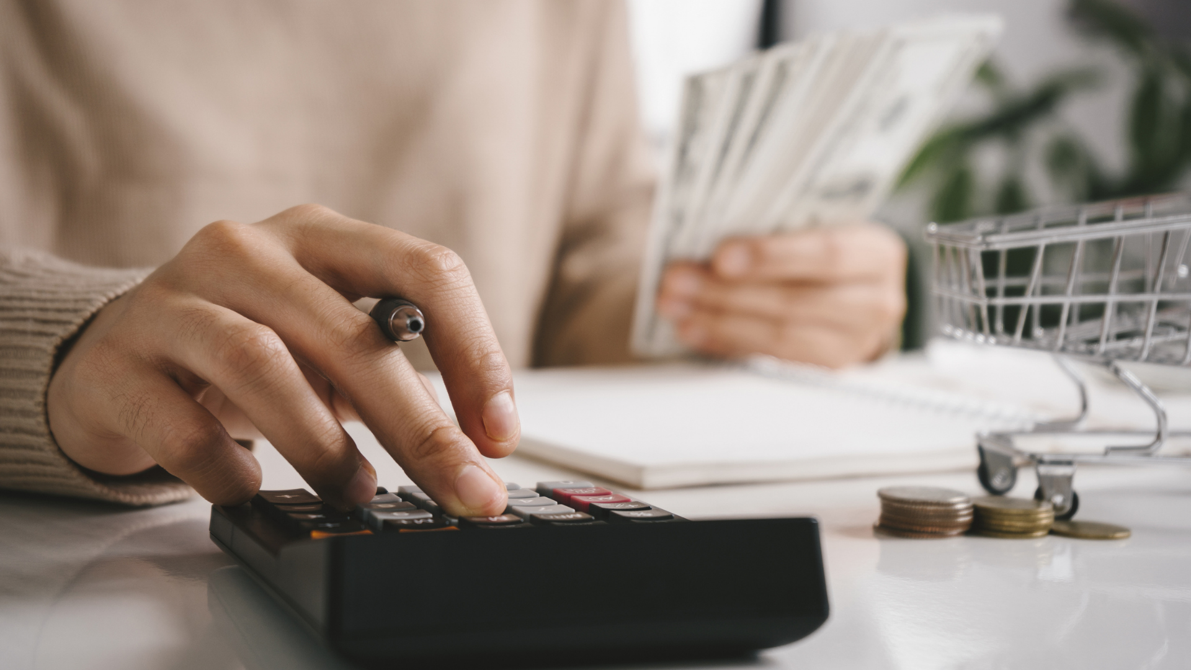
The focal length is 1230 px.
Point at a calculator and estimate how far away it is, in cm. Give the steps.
Pixel: (530, 576)
Opposite edges: (211, 538), (825, 590)
Span in pixels = √((825 − 211)² + (590 − 538)²) = 616 px
True span ≈ 13.3 cm
Depth = focal length × true span ÷ span in pixels = 1230 × 13.3 ÷ 616 = 26.6 cm
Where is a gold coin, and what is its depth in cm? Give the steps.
Pixel: (923, 495)
Opposite edges: (877, 492), (969, 499)
Span in pixels = √((969 − 877)² + (499 − 492)²) = 92 px
True span ≈ 2.9 cm
Depth = focal length × true span ÷ span in pixels = 1230 × 2.9 ÷ 92 = 38.8 cm
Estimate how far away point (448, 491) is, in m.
0.309
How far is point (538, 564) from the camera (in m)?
0.262
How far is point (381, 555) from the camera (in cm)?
25.6
